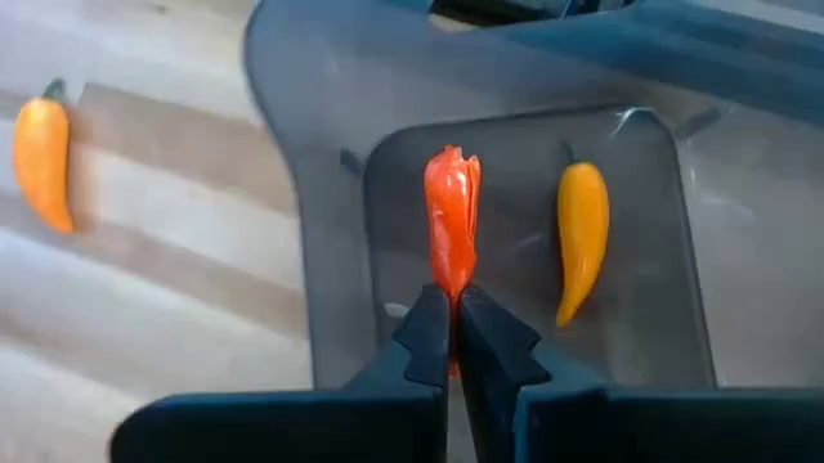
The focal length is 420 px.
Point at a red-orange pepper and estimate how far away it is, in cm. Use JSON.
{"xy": [449, 212], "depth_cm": 10.8}
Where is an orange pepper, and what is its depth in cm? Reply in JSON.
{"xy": [581, 239], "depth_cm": 14.6}
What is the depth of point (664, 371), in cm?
15.1
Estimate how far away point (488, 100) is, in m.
0.164
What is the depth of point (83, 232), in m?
0.170
